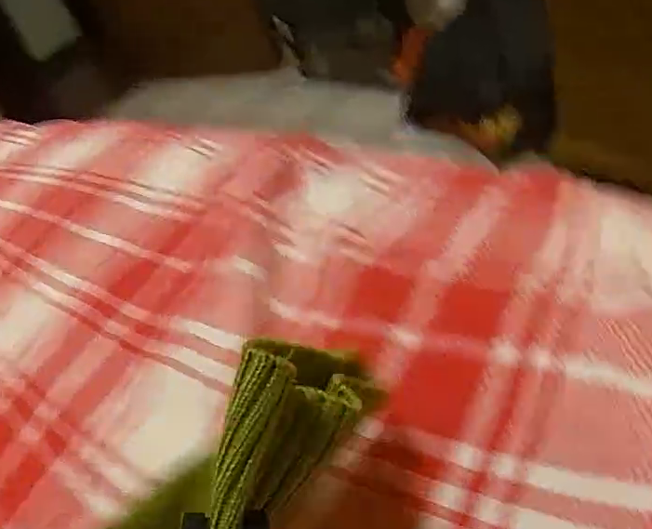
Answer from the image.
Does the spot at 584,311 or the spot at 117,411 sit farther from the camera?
spot at 117,411
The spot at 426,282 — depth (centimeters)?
23.9
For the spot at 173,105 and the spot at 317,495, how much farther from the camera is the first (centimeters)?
223.7
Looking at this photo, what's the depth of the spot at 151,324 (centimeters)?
27.9
